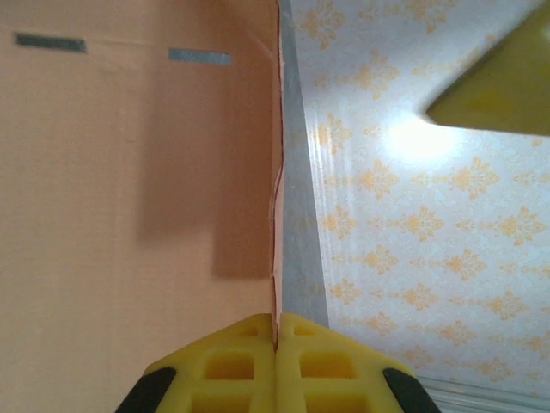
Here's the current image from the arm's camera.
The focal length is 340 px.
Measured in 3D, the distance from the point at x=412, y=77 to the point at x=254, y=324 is 0.412 metres.
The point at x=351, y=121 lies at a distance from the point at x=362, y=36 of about 0.105 metres.
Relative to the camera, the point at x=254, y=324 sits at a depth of 0.083 metres.
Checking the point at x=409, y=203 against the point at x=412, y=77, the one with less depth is the point at x=412, y=77.
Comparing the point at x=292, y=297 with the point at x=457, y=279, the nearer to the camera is the point at x=292, y=297.
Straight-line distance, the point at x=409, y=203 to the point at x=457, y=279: 0.150 metres.
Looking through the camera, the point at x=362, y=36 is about 0.406 metres away.
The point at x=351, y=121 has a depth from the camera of 0.458 metres.
